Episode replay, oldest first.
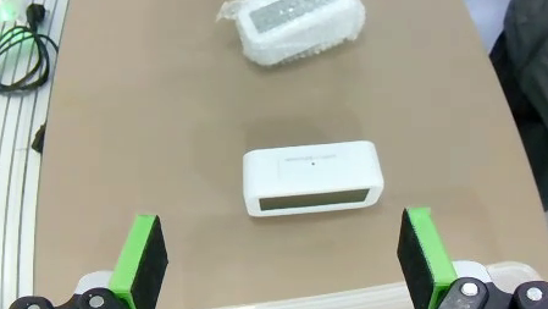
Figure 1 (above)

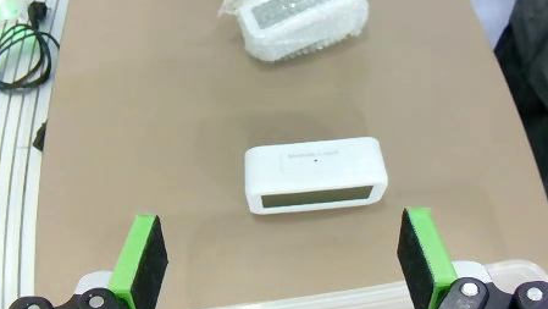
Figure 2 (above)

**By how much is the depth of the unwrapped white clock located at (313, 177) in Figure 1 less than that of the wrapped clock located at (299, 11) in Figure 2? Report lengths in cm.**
10.7 cm.

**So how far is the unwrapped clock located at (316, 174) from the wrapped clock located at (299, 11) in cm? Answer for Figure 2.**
Around 20.6 cm.

